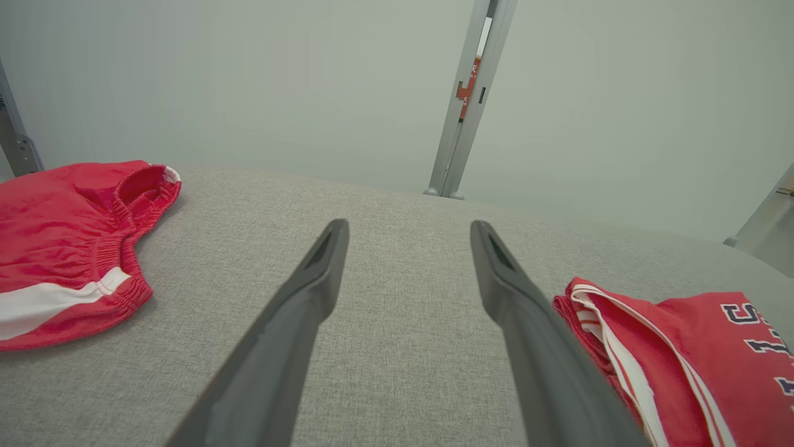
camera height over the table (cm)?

19.3 cm

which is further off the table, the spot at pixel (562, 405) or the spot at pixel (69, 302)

the spot at pixel (562, 405)

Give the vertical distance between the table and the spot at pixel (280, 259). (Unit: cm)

0.0 cm

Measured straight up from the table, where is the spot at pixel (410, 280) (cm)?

0.0 cm

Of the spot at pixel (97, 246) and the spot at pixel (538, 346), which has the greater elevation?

the spot at pixel (538, 346)

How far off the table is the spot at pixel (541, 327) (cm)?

14.2 cm

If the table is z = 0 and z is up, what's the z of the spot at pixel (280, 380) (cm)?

13.0 cm

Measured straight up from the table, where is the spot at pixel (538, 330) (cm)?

14.2 cm

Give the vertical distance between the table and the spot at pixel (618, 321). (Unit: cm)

2.8 cm

